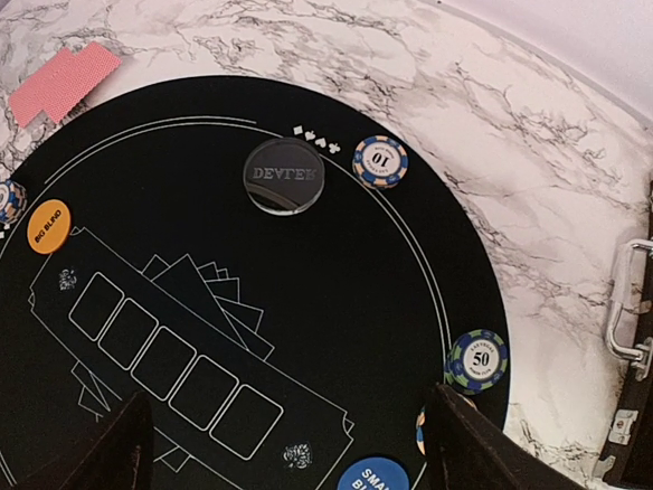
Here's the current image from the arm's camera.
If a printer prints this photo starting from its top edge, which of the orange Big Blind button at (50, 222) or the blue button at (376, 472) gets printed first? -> The orange Big Blind button.
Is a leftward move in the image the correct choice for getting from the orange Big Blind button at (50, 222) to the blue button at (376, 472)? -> No.
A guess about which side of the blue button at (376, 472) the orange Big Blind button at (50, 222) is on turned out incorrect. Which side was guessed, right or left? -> Right.
